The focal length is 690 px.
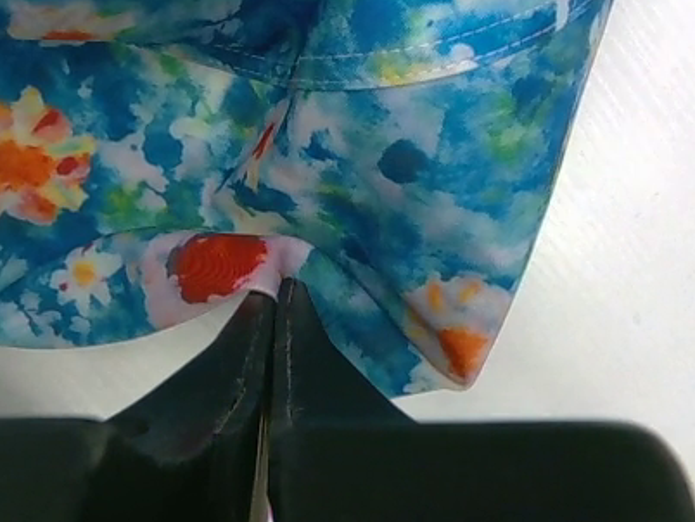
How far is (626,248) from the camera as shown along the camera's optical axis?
8.26 inches

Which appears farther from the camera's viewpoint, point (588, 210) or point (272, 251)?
point (588, 210)

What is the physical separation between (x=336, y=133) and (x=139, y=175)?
7.4cm

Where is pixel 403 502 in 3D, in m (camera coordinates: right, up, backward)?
(0.003, -0.011, -0.032)

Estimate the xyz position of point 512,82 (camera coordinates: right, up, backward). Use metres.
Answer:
(0.030, 0.033, -0.125)

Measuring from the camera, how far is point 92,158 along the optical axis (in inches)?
7.19

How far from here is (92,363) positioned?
0.684 feet

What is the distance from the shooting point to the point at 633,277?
8.38 inches

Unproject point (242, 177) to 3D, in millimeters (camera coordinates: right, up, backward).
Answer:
(-26, 21, -166)

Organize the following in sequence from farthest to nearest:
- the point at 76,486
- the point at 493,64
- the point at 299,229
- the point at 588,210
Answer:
the point at 588,210 → the point at 299,229 → the point at 493,64 → the point at 76,486

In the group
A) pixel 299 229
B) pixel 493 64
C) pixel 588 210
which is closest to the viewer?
pixel 493 64

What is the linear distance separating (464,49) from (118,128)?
10.2cm

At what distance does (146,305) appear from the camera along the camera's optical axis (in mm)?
179

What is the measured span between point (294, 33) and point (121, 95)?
5.1 centimetres

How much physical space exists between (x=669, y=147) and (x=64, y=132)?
0.565 feet

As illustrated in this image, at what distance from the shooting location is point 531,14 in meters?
0.122

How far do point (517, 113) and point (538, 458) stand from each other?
10.4 cm

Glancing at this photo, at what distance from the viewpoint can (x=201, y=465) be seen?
0.152 ft

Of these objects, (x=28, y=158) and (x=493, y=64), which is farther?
(x=28, y=158)

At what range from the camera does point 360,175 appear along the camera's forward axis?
13.9cm

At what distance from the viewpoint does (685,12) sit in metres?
0.191

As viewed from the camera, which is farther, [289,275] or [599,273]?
[599,273]
